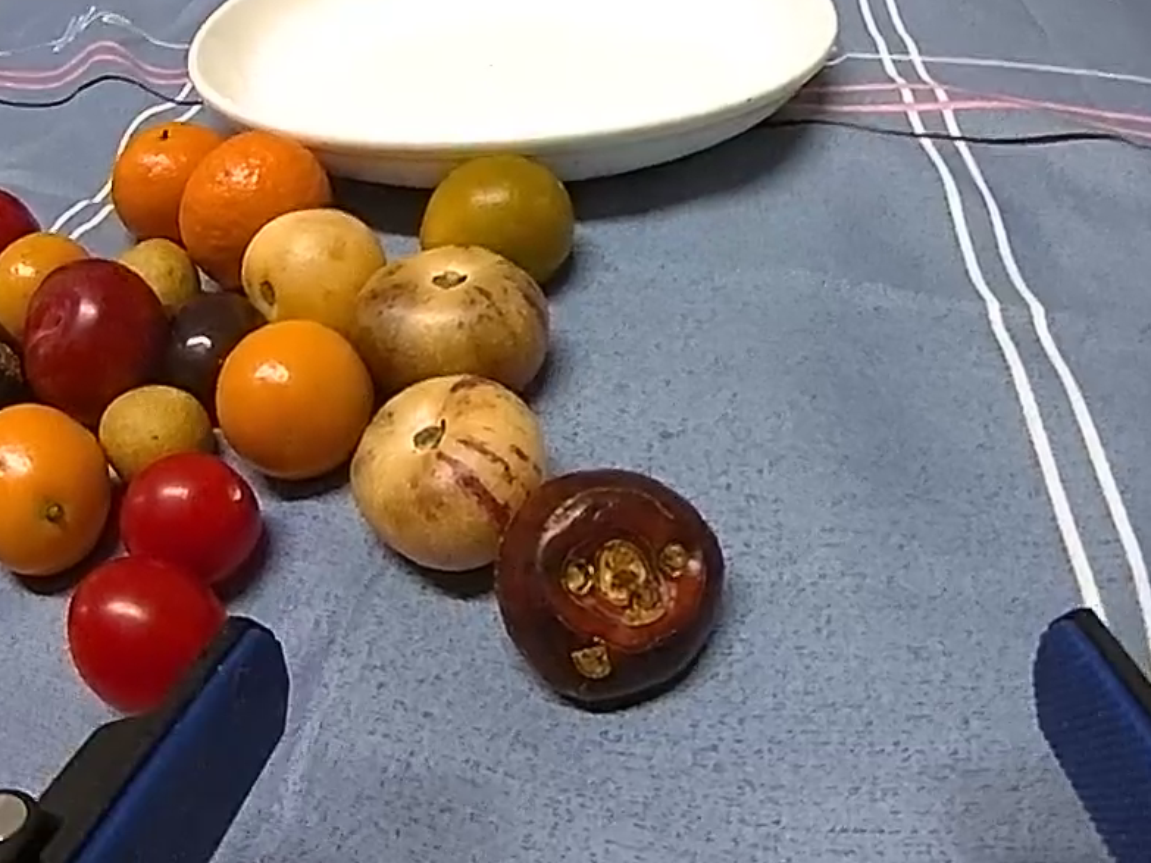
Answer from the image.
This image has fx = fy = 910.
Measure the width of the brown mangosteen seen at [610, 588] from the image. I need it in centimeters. 4.1 centimeters.
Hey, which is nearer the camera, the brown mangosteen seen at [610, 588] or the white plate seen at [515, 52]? The brown mangosteen.
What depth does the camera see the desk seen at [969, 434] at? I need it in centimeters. 20.5 centimeters.
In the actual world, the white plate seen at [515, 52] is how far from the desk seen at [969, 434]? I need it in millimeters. 249 millimeters.
